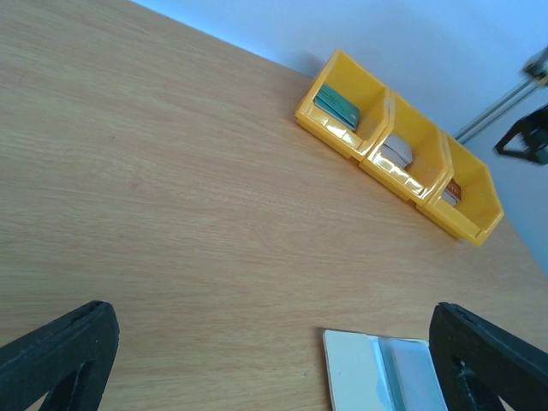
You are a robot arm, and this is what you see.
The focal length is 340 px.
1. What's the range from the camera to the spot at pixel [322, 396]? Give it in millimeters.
281 mm.
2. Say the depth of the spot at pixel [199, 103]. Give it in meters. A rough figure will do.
0.42 m.
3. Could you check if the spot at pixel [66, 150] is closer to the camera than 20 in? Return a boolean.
True
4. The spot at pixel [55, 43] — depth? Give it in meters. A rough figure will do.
0.36 m.
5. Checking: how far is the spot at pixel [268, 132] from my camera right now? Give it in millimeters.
461 mm.
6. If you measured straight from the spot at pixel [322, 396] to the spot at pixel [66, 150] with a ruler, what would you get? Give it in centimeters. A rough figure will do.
31 cm.
